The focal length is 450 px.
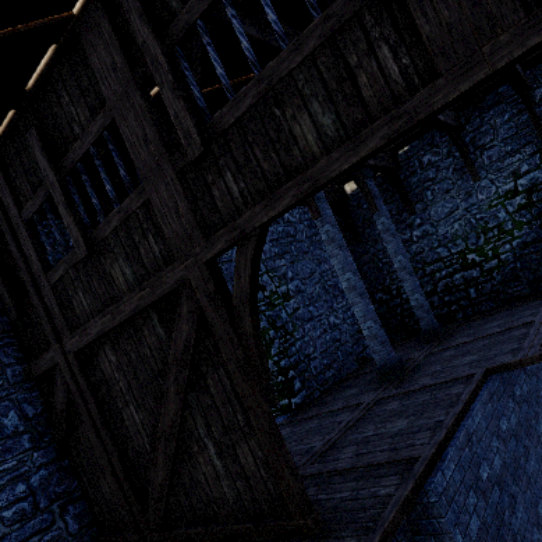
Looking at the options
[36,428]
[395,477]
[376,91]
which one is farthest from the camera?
[36,428]

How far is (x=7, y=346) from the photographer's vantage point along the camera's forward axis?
7.23 metres

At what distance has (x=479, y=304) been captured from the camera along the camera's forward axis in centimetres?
1407

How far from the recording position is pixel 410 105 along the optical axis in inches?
120

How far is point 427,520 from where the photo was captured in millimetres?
4636

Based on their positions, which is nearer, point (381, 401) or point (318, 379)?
point (381, 401)

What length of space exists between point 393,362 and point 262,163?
725 centimetres

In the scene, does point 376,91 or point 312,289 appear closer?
point 376,91

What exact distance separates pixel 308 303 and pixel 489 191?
6.56m

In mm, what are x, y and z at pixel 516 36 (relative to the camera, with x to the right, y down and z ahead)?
(1443, -1356, 2631)

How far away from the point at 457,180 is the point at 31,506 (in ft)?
44.6

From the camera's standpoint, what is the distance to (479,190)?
44.8 ft

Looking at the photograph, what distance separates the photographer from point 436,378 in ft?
27.5

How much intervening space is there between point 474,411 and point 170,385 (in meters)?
4.31

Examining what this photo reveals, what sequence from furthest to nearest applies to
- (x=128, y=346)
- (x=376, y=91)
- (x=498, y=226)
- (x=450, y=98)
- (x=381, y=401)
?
1. (x=498, y=226)
2. (x=381, y=401)
3. (x=128, y=346)
4. (x=376, y=91)
5. (x=450, y=98)

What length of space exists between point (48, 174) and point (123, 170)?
49.7 inches

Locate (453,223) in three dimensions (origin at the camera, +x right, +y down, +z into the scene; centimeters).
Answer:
(598, -150, 1427)

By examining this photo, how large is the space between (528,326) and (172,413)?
7.86m

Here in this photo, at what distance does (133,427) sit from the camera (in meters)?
5.83

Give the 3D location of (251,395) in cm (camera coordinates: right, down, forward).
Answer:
(-18, 124, 434)

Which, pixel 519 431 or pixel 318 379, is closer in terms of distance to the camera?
pixel 519 431

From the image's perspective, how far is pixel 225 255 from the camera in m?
11.6

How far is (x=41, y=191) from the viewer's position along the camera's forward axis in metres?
6.04
